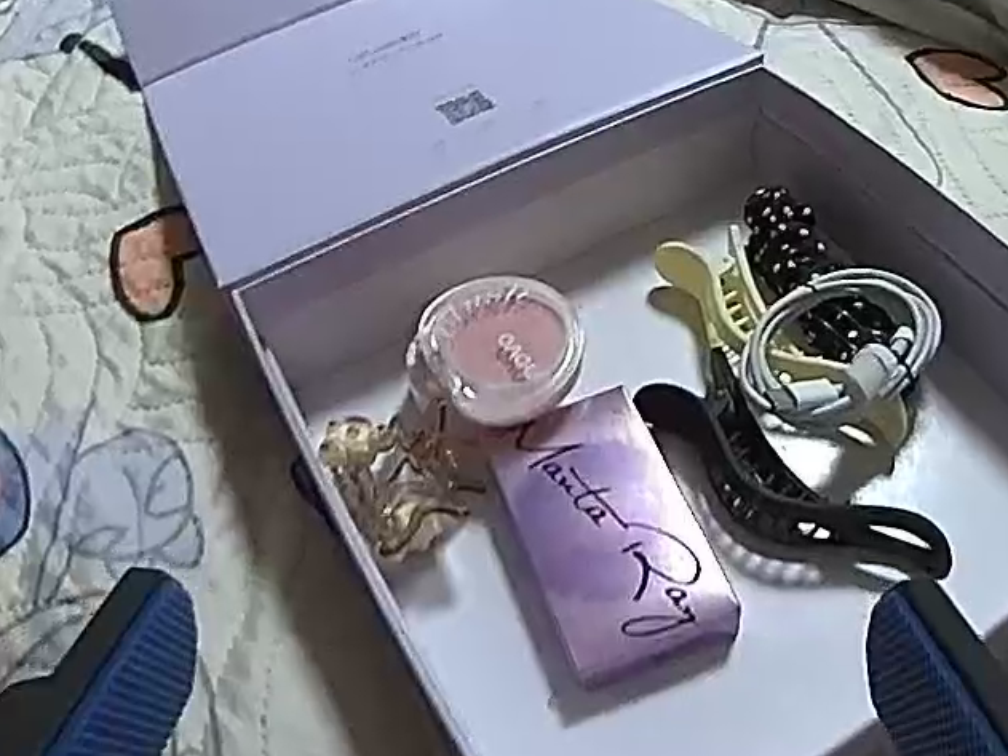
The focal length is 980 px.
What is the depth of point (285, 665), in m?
0.265
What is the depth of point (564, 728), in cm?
25.6
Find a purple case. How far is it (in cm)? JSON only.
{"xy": [611, 536], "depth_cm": 28.0}
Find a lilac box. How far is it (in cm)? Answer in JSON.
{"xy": [398, 103], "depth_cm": 38.7}
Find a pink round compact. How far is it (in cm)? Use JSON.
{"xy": [496, 341], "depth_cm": 31.9}
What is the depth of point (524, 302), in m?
0.326
